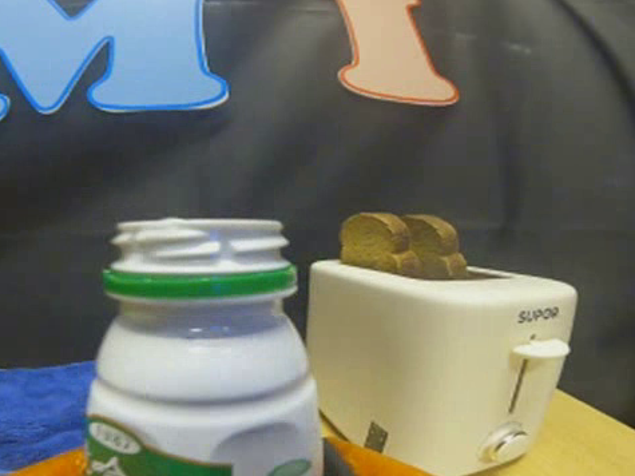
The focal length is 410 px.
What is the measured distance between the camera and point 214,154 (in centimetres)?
38.0

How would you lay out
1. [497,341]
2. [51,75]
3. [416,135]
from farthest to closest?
[416,135] > [51,75] > [497,341]

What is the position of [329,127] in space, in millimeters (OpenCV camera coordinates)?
(21, -133, 416)

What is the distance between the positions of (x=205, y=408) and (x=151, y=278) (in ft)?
0.10

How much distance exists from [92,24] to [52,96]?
11.2cm

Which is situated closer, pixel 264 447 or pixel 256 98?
pixel 264 447

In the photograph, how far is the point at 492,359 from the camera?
208 mm

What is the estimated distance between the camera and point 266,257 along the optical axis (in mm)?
89

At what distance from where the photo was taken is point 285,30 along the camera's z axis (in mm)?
397

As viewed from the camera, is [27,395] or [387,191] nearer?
[27,395]

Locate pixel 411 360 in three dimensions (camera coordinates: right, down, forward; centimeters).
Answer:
(6.1, 7.9, 23.2)

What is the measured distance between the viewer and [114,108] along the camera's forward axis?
0.35 m

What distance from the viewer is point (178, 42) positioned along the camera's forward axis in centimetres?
36.1

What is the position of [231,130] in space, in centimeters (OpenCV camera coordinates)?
(-7.7, -12.3, 38.4)

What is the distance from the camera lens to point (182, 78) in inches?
14.40

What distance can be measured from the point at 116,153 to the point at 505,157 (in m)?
0.48

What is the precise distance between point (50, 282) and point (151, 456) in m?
0.35

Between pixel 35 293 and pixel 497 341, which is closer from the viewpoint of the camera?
pixel 497 341

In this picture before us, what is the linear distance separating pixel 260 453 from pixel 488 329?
0.17m

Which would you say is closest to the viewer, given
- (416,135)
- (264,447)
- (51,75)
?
(264,447)

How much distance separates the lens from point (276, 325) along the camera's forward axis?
89 millimetres

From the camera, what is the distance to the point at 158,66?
357mm

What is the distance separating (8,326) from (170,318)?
38.6 cm
